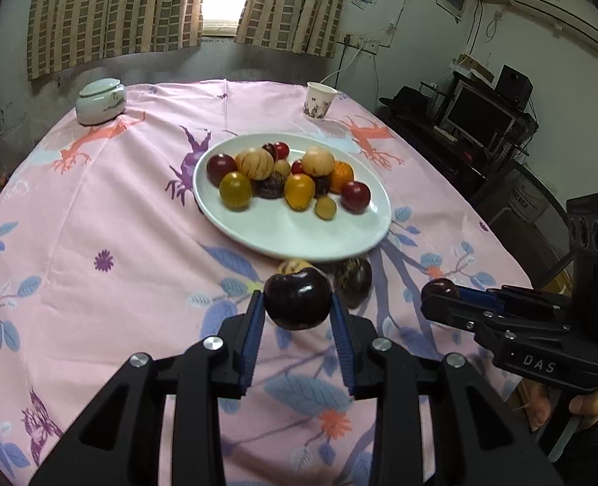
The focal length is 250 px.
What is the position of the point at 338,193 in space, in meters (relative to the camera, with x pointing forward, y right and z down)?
(0.346, 0.056, -0.069)

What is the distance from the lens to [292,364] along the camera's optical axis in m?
0.19

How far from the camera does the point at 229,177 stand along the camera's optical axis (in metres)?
0.27

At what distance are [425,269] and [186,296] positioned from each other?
282mm

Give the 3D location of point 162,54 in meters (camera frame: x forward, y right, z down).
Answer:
(0.765, -0.619, -0.849)

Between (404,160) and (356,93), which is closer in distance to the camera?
(404,160)

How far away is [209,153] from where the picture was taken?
305 millimetres

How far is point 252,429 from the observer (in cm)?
14.5

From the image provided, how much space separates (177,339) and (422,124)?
4.349 feet

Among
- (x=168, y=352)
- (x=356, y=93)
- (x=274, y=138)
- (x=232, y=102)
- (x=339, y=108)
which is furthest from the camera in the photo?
(x=356, y=93)

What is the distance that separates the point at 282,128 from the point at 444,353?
1.559ft

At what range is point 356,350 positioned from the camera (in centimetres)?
8.0

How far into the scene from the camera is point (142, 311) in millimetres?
187

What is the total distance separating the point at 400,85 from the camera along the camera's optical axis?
1228 millimetres

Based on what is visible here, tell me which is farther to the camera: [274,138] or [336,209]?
[274,138]

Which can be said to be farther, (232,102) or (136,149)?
(232,102)

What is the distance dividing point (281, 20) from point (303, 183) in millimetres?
946

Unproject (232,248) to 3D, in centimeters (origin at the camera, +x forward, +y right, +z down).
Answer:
(25.5, -6.9, 0.6)

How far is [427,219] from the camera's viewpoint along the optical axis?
1.195 ft

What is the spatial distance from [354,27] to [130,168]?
129.0cm

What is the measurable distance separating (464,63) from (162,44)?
1566 mm

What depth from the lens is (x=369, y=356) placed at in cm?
7.8

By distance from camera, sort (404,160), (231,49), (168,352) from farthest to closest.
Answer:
(231,49)
(404,160)
(168,352)
